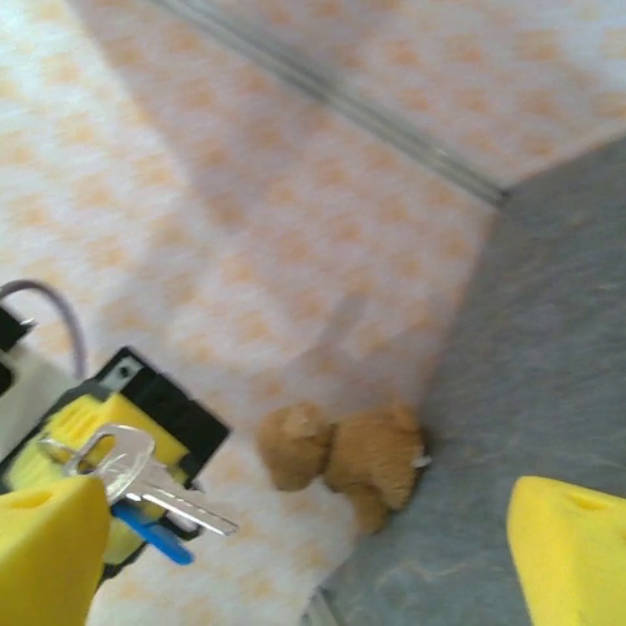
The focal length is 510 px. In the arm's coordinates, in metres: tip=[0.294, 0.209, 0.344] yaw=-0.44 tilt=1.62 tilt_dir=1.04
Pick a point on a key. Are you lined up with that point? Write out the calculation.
Key: at (153, 489)
Spot straight below the gripper: right of the picture
Gap right in the picture: about -0.060 m
Gap up in the picture: about 0.053 m
Picture right, in the arm's axes = (cos(yaw), sin(yaw)) = (cos(-0.44), sin(-0.44)) = (0.905, -0.426)
Picture up, in the arm's axes = (-sin(yaw), cos(yaw)) = (0.426, 0.905)
Move = gap right * picture right + gap up * picture up = -0.060 * (0.905, -0.426) + 0.053 * (0.426, 0.905) = (-0.032, 0.074) m
Goal = tip + move = (0.294, 0.209) + (-0.032, 0.074) = (0.262, 0.283) m
Distance to move = sqrt((-0.032)^2 + 0.074^2) = 0.081 m
Lined up (within 0.02 m)? 0.081 >= 0.02, so no
